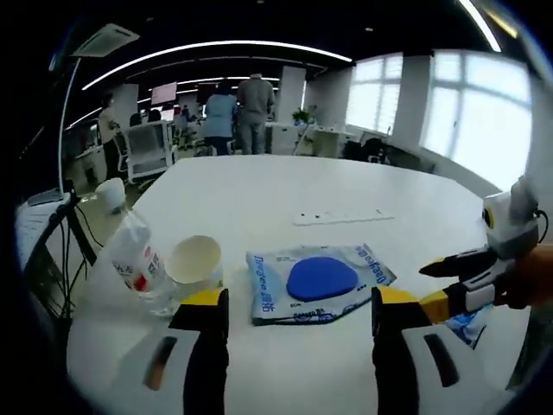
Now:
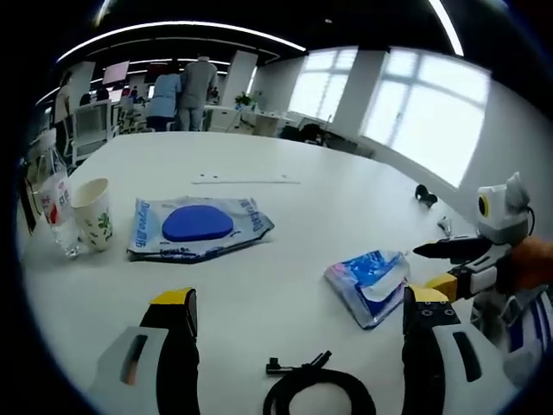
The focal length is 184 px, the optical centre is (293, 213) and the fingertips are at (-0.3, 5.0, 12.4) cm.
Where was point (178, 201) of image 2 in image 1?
[293, 252]
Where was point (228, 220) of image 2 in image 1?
[352, 273]
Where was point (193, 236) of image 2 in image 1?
[324, 295]
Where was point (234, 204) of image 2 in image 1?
[352, 253]
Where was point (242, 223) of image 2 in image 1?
[365, 275]
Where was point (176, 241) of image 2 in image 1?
[306, 301]
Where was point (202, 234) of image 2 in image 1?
[333, 292]
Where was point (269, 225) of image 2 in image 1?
[391, 276]
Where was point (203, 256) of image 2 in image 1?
[339, 315]
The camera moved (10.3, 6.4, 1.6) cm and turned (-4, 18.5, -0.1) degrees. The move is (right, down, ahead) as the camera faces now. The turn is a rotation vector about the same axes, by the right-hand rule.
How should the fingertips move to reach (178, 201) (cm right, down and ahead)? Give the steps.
In image 1: (293, 252)
Lens distortion: too large to triangulate
Depth: about 27.0 cm
Right of the camera: about -19.8 cm
Down from the camera: about -2.2 cm
From the fingertips = (right, down, depth) - fingertips = (-19.8, -2.2, 27.0) - (-0.3, 5.0, 12.4) = (-19.5, -7.2, 14.6) cm
If I closed now, would that point be between the fingertips? no
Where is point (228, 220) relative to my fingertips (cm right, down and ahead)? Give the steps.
In image 1: (352, 273)
Lens distortion: too large to triangulate
Depth: about 27.4 cm
Right of the camera: about -10.2 cm
Down from the camera: about 1.1 cm
From the fingertips = (right, down, depth) - fingertips = (-10.2, 1.1, 27.4) - (-0.3, 5.0, 12.4) = (-9.9, -3.9, 15.0) cm
If I closed now, would that point be between the fingertips? no
